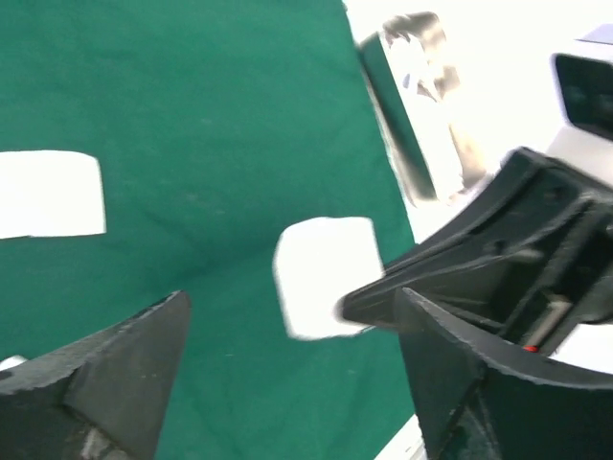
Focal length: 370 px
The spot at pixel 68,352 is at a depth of 8.7 centimetres.
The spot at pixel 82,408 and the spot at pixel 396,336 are 37.8 centimetres apart.
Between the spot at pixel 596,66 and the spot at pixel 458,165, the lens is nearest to the spot at pixel 596,66.
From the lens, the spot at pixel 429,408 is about 10.9 centimetres away.
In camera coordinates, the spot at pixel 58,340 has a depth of 22.4 centimetres.
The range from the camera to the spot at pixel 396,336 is 41.8 centimetres.
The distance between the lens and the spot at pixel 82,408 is 7.7 centimetres.
